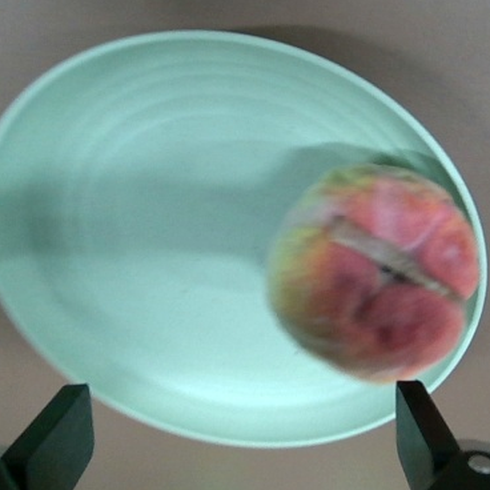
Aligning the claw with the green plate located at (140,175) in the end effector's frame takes five centimetres to the left and seven centimetres up.
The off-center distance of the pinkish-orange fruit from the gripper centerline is five centimetres to the right.
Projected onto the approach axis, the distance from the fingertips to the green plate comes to eight centimetres.
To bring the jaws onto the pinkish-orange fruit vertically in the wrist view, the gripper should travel three centimetres up.
